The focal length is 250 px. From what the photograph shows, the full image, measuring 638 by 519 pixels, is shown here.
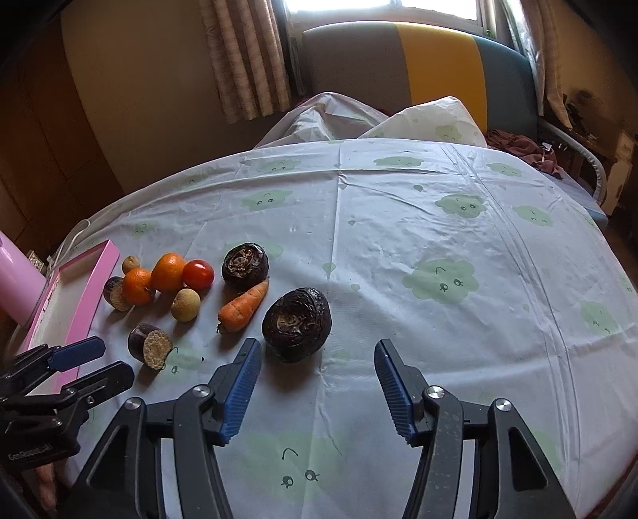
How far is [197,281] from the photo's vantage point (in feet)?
0.655

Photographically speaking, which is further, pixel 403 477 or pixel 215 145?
pixel 215 145

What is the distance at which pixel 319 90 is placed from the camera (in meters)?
0.739

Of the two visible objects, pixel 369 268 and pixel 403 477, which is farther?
pixel 369 268

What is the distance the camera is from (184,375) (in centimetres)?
15.5

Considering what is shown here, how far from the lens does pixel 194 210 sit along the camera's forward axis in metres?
0.312

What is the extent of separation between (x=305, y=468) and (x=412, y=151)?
0.407 meters

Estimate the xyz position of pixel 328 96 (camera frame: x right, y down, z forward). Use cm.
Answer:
(3.4, -54.0, 58.3)

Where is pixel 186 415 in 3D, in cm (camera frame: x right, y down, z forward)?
(-4.2, 4.3, 6.1)

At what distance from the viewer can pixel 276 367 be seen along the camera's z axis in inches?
6.02

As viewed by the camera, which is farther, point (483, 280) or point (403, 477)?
point (483, 280)

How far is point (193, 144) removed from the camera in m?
1.105

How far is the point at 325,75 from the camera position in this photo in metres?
0.690

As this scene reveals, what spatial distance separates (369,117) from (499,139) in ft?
2.181

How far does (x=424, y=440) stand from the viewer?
6.1cm

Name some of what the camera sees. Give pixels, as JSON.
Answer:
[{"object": "pink cylinder", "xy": [18, 280]}]

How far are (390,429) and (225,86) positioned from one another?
1.193 meters

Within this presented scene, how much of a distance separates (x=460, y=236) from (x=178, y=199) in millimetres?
407
